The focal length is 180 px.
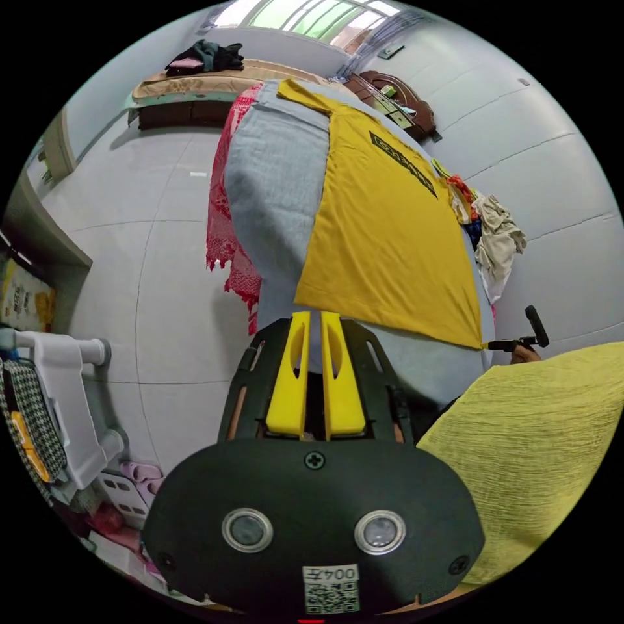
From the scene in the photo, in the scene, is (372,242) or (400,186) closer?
(372,242)

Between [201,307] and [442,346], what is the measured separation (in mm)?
958

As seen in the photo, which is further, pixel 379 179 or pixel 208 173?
pixel 208 173

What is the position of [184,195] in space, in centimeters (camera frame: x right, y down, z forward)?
(-80.2, -75.4, 80.6)

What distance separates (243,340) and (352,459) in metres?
0.918

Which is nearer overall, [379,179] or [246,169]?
[246,169]

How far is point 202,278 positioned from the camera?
827mm

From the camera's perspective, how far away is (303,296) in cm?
17.7

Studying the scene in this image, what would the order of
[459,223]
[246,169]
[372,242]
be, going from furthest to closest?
1. [459,223]
2. [372,242]
3. [246,169]

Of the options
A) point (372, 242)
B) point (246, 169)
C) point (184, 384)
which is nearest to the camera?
point (246, 169)

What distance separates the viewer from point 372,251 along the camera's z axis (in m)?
0.225

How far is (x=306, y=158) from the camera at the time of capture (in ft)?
0.682

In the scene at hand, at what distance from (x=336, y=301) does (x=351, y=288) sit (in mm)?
26

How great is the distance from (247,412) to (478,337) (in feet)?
1.982

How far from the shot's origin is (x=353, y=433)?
6.1cm

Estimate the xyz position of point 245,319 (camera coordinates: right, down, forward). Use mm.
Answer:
(-355, 3, 901)

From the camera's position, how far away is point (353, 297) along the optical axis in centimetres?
19.6

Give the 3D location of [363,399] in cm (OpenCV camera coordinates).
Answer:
(2.0, 3.3, 7.1)

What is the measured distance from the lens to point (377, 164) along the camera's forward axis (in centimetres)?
30.2

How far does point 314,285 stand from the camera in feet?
0.592

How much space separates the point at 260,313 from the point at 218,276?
74.5 centimetres

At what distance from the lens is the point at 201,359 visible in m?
0.774

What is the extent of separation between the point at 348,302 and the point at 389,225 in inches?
6.82
